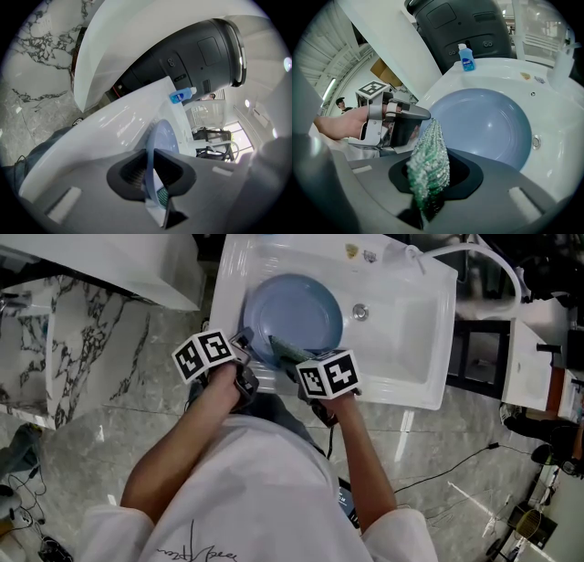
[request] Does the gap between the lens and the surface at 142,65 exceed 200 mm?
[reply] yes
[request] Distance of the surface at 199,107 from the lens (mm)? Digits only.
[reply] 637
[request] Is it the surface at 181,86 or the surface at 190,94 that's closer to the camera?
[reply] surface at 190,94
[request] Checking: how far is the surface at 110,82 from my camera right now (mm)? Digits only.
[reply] 421
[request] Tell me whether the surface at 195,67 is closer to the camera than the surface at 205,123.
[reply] yes
